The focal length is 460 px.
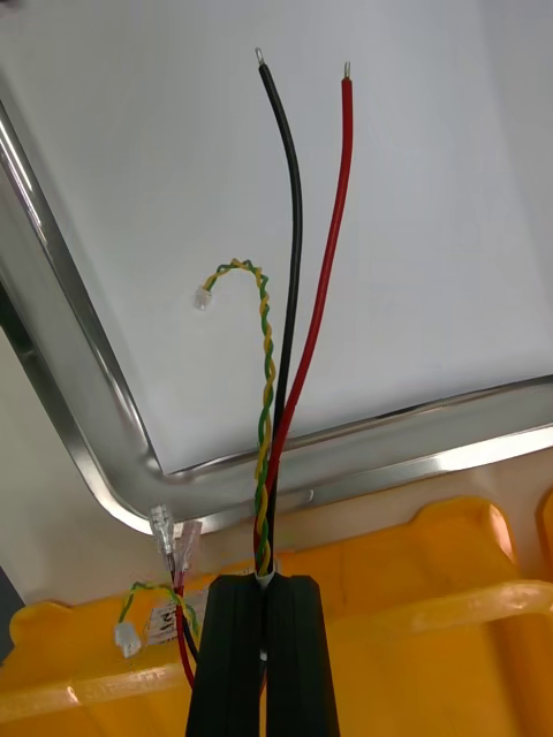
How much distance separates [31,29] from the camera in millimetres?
173

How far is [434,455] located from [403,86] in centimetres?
14.7

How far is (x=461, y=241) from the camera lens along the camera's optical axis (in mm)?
187

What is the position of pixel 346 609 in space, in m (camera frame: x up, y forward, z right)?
(-0.101, 0.188, 0.033)

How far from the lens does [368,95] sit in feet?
0.57

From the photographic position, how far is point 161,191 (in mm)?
190

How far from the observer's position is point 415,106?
0.566ft

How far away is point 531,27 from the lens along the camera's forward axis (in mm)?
162

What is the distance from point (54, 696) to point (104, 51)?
27.0 cm

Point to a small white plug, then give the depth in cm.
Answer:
[204, 299], 20.3 cm

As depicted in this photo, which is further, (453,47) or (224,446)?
(224,446)

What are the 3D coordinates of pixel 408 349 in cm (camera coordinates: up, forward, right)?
(0.8, 20.3, 6.3)

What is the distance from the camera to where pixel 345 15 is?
0.17 m

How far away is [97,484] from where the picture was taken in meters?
0.20

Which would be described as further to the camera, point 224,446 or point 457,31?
point 224,446

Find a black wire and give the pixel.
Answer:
[297,220]

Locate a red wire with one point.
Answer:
(335, 220)

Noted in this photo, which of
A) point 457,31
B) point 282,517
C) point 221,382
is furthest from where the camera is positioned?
point 282,517

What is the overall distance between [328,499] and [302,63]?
0.581ft

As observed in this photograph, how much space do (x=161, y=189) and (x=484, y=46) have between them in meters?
0.13
